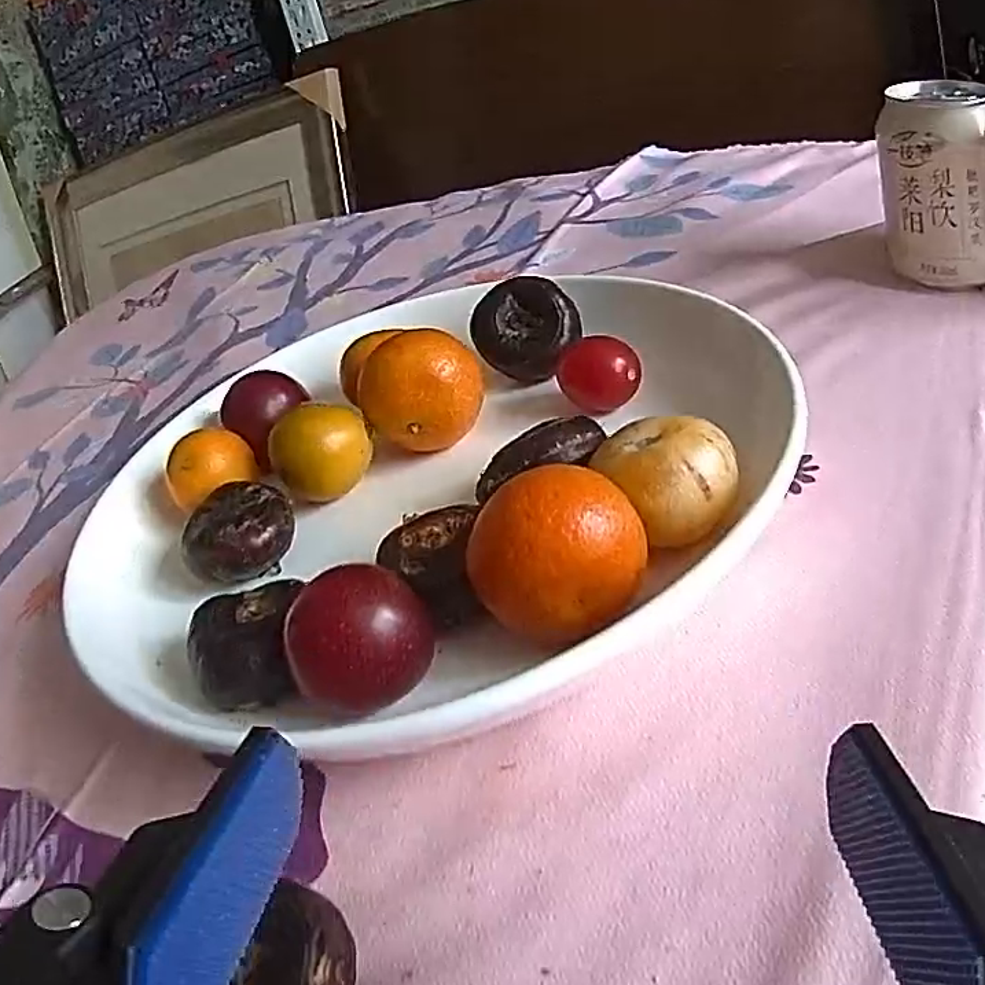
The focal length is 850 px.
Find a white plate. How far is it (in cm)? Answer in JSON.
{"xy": [710, 359], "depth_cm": 30.3}
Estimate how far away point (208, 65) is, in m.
1.231
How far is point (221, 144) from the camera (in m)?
1.179
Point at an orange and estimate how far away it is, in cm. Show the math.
Pixel: (558, 544)
Endpoints: (495, 616), (620, 490)
Apparent size = sqrt((620 - 495)**2 + (616 - 490)**2) = 177 px
Actual size ~ 4.3 cm
Depth = focal length * actual size / apparent size = 850 * 4.3 / 177 = 20.6 cm
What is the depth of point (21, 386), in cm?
53.7
